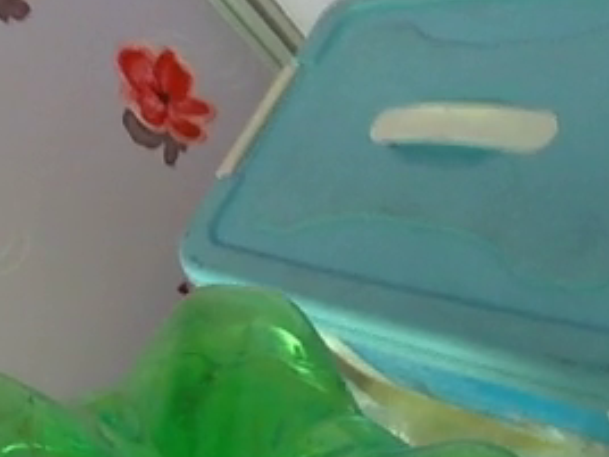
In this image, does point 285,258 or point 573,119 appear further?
point 285,258

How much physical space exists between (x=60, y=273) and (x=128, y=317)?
8.3cm

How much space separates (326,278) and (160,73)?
382 millimetres

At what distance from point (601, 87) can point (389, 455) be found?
0.388 metres

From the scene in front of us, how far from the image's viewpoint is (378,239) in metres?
0.462

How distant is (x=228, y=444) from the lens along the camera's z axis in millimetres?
83

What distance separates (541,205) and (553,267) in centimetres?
3.6

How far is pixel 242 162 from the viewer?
22.65 inches

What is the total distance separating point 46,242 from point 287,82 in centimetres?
27.2

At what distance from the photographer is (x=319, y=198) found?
509 millimetres

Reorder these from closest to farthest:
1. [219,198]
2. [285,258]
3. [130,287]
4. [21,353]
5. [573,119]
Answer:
[573,119]
[285,258]
[219,198]
[21,353]
[130,287]

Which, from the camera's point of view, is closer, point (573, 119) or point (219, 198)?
point (573, 119)

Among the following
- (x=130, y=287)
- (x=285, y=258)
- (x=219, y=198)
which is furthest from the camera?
(x=130, y=287)

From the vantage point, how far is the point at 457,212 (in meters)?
0.442

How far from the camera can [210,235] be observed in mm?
547

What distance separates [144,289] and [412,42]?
1.237 feet

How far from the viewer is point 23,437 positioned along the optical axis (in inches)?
3.16

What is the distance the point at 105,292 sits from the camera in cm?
78.1

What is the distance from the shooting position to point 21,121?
0.703m

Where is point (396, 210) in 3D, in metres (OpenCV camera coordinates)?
(0.046, -0.010, 0.467)

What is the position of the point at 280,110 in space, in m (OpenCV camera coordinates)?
(-0.017, -0.078, 0.585)

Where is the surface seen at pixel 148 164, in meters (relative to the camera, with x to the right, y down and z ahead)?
(-0.142, -0.058, 0.789)
